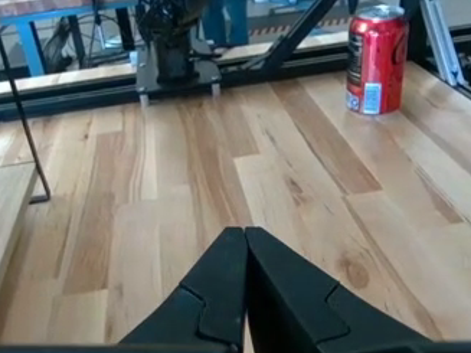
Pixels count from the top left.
**How wide is the red can located at (378, 43) where the fingers would close on it?**
About 6.3 centimeters.

**How long is the red can located at (378, 43) in actual size?**
About 12.6 centimeters.

**distance camera the red can located at (378, 43)**
About 52.6 centimeters.

